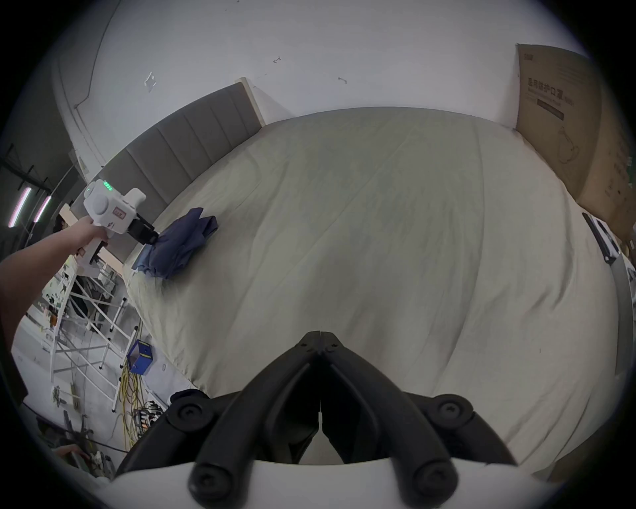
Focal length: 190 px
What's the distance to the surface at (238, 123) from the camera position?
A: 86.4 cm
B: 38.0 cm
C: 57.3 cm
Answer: A
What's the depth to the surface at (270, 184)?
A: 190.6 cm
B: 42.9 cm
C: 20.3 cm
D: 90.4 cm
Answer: B
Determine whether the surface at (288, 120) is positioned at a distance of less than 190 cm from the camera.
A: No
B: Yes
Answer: B
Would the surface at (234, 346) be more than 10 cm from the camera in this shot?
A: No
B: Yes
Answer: B
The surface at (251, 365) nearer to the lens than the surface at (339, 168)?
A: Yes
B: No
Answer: A
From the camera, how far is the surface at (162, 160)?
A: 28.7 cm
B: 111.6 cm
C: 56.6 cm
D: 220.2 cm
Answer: C
